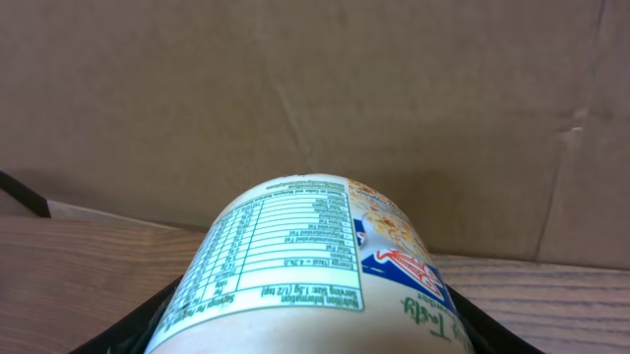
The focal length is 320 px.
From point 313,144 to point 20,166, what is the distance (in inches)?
18.03

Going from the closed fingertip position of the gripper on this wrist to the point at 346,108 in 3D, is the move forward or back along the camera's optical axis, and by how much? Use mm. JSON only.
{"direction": "forward", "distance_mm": 87}

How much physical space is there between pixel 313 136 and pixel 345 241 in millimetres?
143

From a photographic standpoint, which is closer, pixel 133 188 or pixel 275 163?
pixel 275 163

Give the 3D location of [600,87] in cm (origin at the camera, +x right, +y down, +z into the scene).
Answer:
(12.2, -3.7, 13.3)

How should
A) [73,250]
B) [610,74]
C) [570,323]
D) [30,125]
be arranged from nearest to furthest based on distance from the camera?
[610,74] < [570,323] < [30,125] < [73,250]

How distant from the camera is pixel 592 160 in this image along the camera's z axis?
16.0 centimetres

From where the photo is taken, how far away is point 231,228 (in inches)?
3.07

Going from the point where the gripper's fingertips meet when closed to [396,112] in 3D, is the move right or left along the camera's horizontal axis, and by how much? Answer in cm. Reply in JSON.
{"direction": "right", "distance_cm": 4.6}

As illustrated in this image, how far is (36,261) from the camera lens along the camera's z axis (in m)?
0.428

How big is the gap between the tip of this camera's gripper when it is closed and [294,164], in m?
0.146

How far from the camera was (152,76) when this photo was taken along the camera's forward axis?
20.9cm

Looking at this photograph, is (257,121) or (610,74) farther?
(257,121)

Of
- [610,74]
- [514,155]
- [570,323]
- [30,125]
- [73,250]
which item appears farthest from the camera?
[73,250]

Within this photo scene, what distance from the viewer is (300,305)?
5.4cm

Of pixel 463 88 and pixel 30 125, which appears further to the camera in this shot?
pixel 30 125

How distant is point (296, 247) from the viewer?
66 millimetres

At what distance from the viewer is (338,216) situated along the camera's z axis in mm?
74

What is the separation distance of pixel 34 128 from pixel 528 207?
44.3 centimetres

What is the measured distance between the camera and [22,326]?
0.347m

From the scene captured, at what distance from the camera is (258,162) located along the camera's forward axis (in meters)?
0.245

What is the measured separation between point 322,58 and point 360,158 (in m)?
0.072

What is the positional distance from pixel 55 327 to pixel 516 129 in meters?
0.446

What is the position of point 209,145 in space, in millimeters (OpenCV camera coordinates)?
(-80, -24, 247)

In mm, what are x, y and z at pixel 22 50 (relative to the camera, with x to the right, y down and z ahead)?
(-212, -91, 231)

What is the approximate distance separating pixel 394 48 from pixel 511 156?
8.9cm

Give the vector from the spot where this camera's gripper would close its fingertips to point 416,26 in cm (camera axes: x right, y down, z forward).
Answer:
(4.5, -9.9, 4.2)
